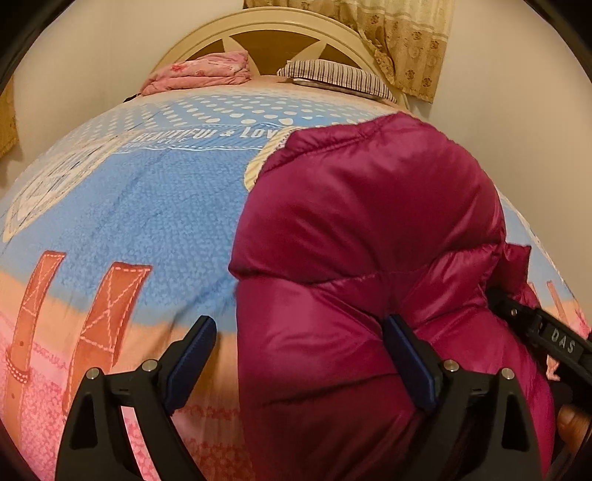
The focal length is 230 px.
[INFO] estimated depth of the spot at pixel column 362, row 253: 10.0 cm
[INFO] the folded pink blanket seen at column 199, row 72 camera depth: 75.4 cm
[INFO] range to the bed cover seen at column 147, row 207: 18.6 cm
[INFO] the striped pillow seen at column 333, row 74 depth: 89.6 cm
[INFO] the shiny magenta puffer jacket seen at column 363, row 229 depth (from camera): 9.6 cm
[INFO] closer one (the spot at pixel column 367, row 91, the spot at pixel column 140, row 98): the spot at pixel column 140, row 98
